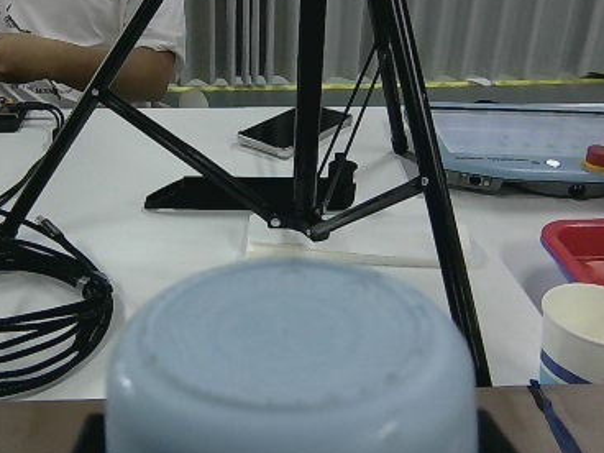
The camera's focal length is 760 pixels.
farther from camera: pixel (560, 0) than pixel (235, 409)? Yes or no?
=> Yes.
between pixel (485, 35) and pixel (199, 251) which is further from camera
=> pixel (485, 35)
Is pixel (460, 440) nearer the camera than pixel (565, 27), or is it the reverse?
=> pixel (460, 440)
What's the depth to pixel (77, 278), in mm?
=> 656
Judging from the image, how far is pixel (235, 409) from pixel (560, 0), in mm?
=> 3657
